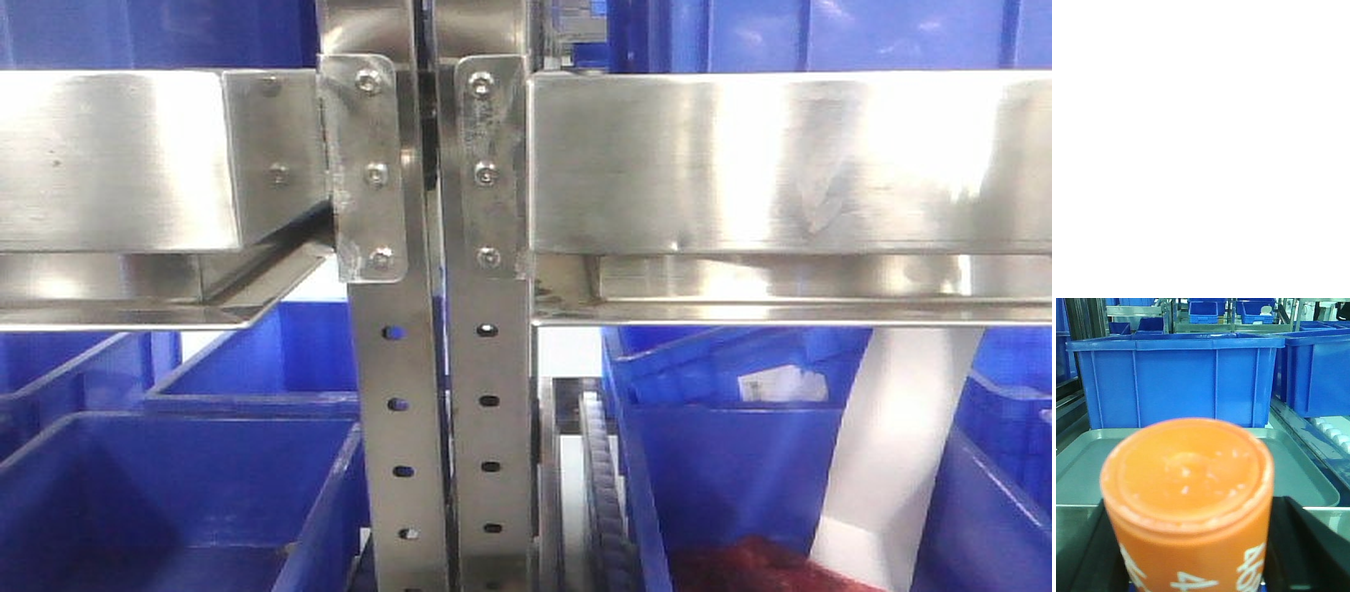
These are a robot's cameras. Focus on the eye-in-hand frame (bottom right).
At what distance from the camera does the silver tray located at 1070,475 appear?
about 410 mm
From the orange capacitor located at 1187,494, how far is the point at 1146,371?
about 447 mm
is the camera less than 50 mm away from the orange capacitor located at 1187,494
no
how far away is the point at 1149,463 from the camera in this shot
about 85 mm
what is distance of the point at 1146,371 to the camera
about 494 mm
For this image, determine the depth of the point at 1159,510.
about 73 mm
